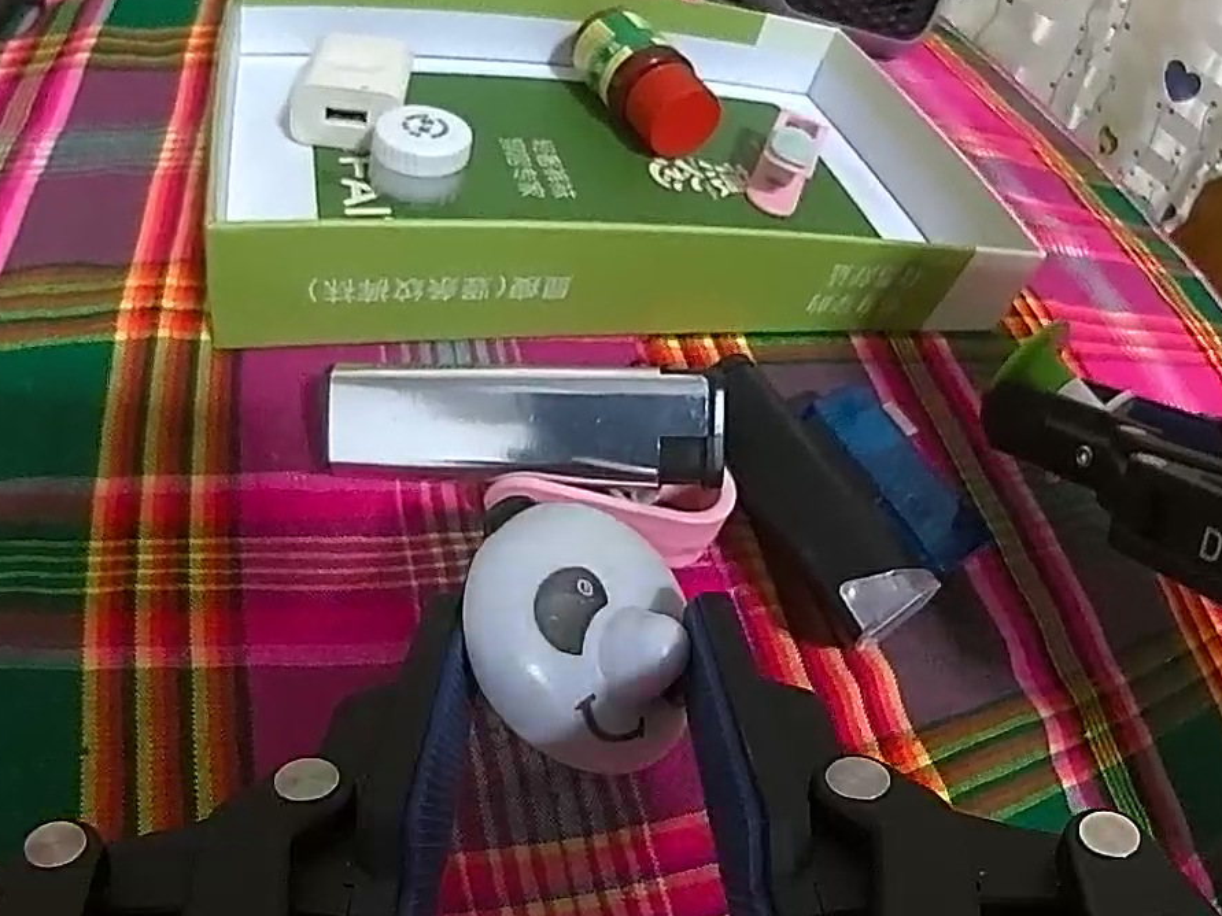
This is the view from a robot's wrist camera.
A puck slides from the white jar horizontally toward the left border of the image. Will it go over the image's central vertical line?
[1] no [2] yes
[1]
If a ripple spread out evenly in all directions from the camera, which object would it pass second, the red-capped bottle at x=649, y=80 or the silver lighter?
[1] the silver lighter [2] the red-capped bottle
[2]
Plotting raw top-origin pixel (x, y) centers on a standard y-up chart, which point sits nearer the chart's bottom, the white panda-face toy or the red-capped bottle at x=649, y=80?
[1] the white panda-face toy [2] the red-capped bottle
[2]
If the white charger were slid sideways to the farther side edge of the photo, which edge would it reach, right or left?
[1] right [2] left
[1]
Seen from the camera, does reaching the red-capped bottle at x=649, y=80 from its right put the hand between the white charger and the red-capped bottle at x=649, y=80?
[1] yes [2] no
[2]
